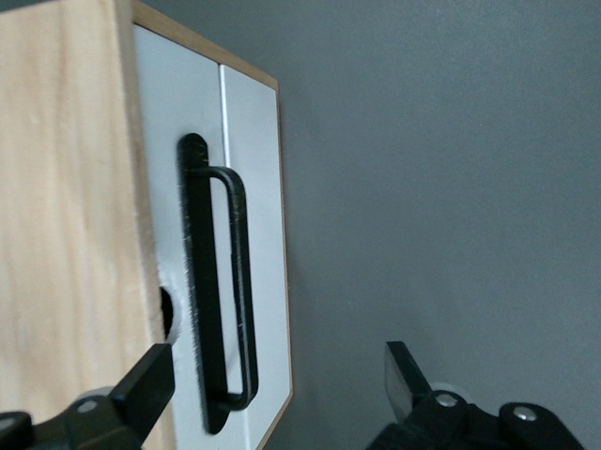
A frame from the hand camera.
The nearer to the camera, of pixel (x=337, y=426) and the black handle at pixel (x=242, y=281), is the black handle at pixel (x=242, y=281).
